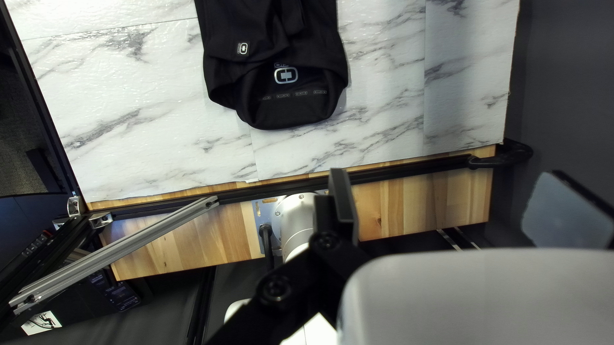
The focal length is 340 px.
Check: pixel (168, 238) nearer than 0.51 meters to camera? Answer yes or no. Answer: no
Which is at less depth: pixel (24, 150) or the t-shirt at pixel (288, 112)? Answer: the t-shirt at pixel (288, 112)
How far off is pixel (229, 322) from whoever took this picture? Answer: 8.7 centimeters
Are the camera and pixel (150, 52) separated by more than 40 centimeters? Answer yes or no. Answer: yes
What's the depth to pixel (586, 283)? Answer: 6.9 centimeters
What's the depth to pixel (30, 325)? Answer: 90.2 centimeters
